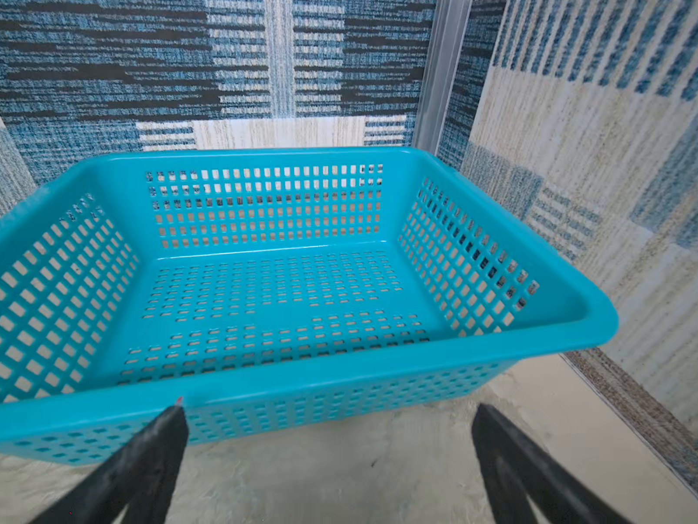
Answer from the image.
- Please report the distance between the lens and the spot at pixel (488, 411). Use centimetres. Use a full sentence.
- Along the camera's viewing axis, the spot at pixel (488, 411) is 9.2 centimetres out.
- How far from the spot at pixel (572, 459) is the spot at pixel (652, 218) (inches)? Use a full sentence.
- The estimated distance from the spot at pixel (572, 459) to the spot at pixel (652, 218) is 7.2 inches.
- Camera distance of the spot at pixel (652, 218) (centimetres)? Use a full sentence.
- In camera coordinates, the spot at pixel (652, 218) has a depth of 24.8 centimetres.
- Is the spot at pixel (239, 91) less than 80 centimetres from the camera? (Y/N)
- Y
